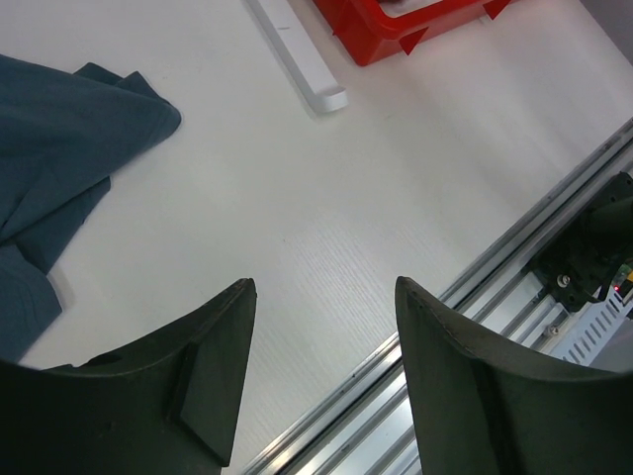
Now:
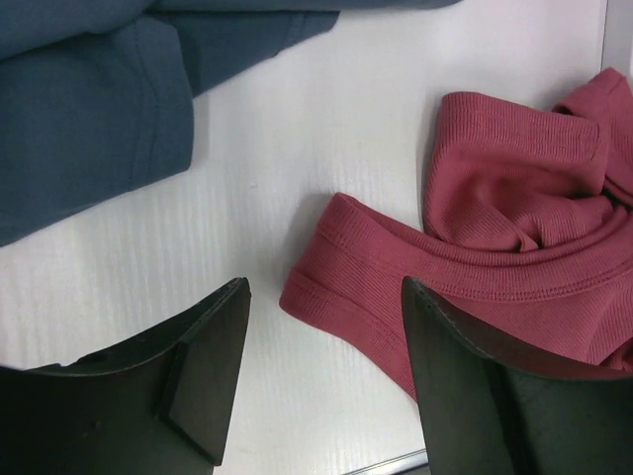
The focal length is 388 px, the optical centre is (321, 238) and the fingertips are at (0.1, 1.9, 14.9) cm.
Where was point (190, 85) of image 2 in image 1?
[39, 269]
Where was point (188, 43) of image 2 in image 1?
[28, 246]
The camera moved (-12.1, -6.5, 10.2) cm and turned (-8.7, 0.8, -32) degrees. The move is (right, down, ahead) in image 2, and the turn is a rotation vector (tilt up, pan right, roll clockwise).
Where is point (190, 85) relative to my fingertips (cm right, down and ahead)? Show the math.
Match in image 1: (39, 269)
Lens distortion: small
With the camera's turn undone = (39, 269) rotated by (8.7, -0.8, 32) degrees = (66, 51)
Shift in x = 66 - 190 = -124 px
Pixels from centre = 66 - 321 = -255 px
Depth = (focal length * move right - pixels from centre * move ahead) / shift = (388 * (-12.1) - (-255) * 10.2) / (-124) = (-4694.8 - (-2601)) / (-124) = -2093.8 / (-124) = 16.9 cm
Right of the camera = (x - centre x) * depth / focal length = (190 - 321) * 16.9 / 388 = -5.7 cm
Down from the camera = (y - centre y) * depth / focal length = (85 - 238) * 16.9 / 388 = -6.7 cm
Offset = (right, down, depth) - fingertips = (-5.7, -6.7, 16.9) - (0.1, 1.9, 14.9) = (-5.8, -8.6, 2.0) cm
Would closing now pinch that exact spot? no
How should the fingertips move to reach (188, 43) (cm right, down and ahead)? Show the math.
Match in image 1: (28, 246)
Lens distortion: small
With the camera's turn undone = (28, 246) rotated by (8.7, -0.8, 32) degrees = (67, 23)
Shift in x = 67 - 188 = -121 px
Pixels from centre = 67 - 321 = -254 px
Depth = (focal length * move right - pixels from centre * move ahead) / shift = (388 * (-12.1) - (-254) * 10.2) / (-121) = (-4694.8 - (-2590.8)) / (-121) = -2104 / (-121) = 17.4 cm
Right of the camera ~ -6.0 cm
Down from the camera ~ -8.9 cm
Offset = (right, down, depth) - fingertips = (-6.0, -8.9, 17.4) - (0.1, 1.9, 14.9) = (-6.1, -10.8, 2.5) cm
Would closing now pinch that exact spot? no
